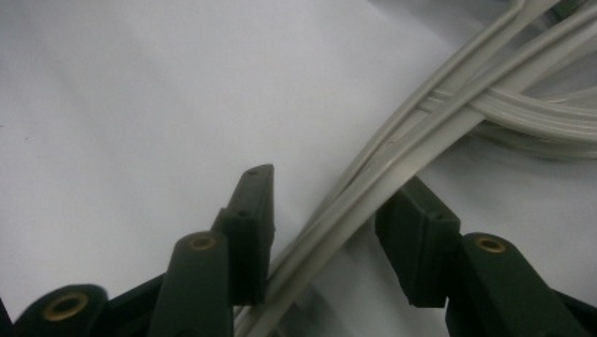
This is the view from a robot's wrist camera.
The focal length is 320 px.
- point 245,215 camera range: 73 millimeters
- distance between point 19,146 and point 282,174: 138 millimeters
- point 124,158 distance from lens: 148 millimeters
- sensor-to-point 282,174 distance: 133 millimeters
